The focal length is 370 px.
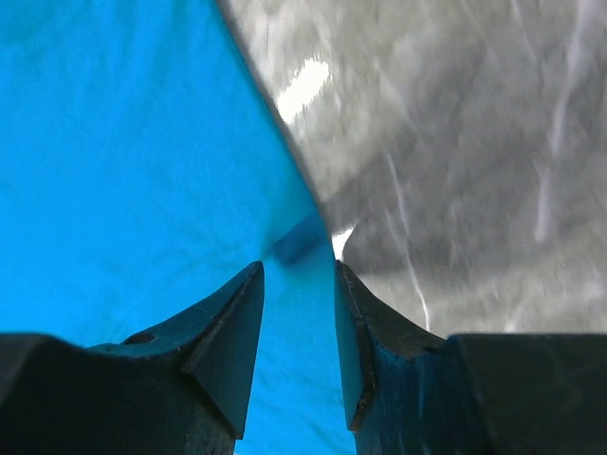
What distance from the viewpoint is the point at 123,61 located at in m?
0.138

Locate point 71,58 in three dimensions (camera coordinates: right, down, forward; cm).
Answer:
(-9.4, -6.6, 14.5)

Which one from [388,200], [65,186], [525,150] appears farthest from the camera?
[65,186]

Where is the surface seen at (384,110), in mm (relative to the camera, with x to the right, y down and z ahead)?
(23, -36, 118)

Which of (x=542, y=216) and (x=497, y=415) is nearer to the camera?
(x=497, y=415)

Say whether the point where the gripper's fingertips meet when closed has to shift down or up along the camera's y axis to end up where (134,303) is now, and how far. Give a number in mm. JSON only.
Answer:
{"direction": "down", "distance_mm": 26}

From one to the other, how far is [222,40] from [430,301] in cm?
12.1

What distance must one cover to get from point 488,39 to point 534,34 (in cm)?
1.1

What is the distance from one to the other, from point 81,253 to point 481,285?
202 millimetres

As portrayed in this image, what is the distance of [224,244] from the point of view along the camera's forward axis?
0.546ft

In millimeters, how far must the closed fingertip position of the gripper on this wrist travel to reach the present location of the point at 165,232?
70

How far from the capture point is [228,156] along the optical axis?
0.471 feet

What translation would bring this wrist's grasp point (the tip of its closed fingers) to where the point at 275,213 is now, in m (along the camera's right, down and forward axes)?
(-0.009, -0.023, 0.000)

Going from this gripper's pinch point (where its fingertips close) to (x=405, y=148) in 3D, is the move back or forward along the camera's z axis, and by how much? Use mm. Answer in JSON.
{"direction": "back", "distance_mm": 28}

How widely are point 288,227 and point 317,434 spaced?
0.138m

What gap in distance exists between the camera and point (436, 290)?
0.143 m

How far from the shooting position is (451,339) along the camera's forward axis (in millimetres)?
35

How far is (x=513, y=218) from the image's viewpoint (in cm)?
12.0

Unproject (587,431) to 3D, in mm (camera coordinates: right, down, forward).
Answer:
(21, 16, 29)

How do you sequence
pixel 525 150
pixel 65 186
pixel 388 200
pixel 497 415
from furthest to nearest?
pixel 65 186, pixel 388 200, pixel 525 150, pixel 497 415

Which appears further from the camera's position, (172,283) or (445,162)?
(172,283)

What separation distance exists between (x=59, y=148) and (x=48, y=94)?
0.025 metres

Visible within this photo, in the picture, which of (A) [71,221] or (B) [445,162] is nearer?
(B) [445,162]

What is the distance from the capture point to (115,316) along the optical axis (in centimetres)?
22.3

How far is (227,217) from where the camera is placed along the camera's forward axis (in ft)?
0.520

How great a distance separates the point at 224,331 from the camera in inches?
3.48

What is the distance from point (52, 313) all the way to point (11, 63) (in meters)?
0.162
